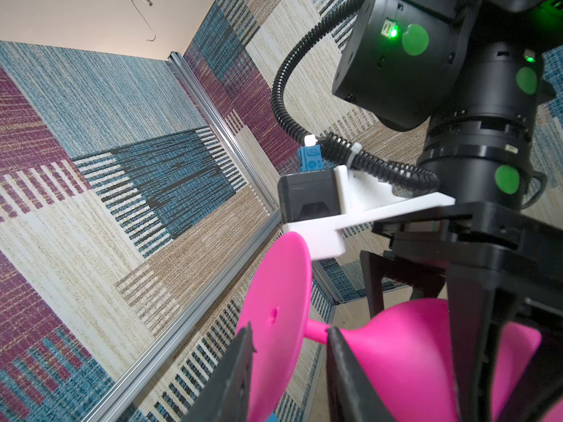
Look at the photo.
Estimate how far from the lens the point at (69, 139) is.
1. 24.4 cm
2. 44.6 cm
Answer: 2
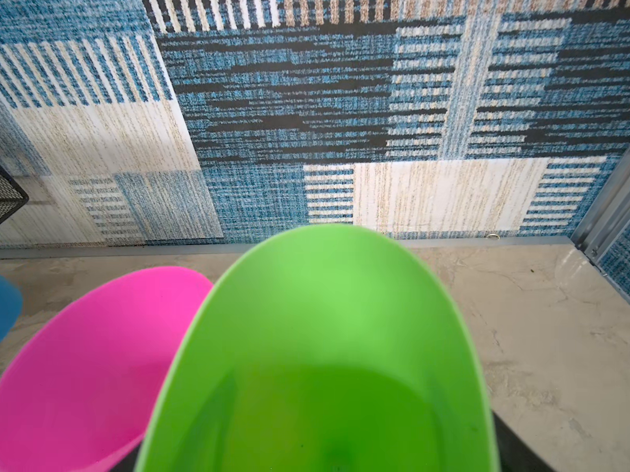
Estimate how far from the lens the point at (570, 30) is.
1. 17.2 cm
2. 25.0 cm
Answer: 2
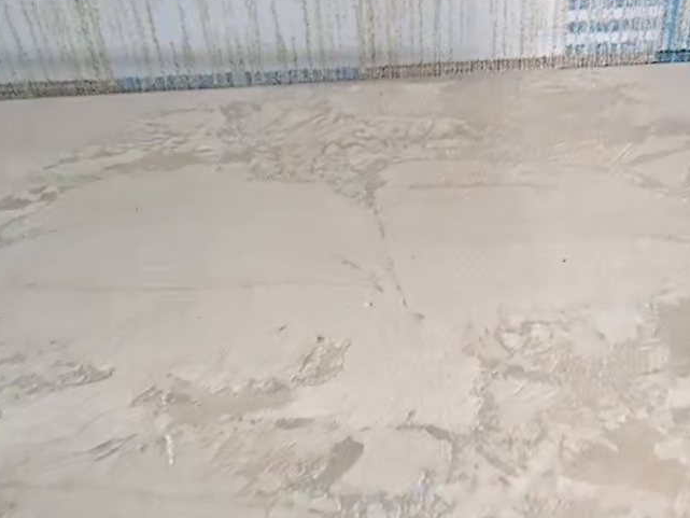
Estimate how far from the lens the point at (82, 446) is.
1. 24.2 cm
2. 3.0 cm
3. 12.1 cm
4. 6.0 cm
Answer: 1
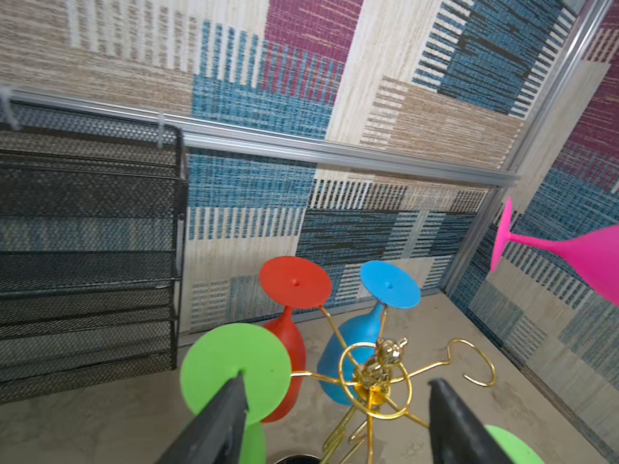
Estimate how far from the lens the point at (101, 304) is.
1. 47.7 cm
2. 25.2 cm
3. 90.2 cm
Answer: 1
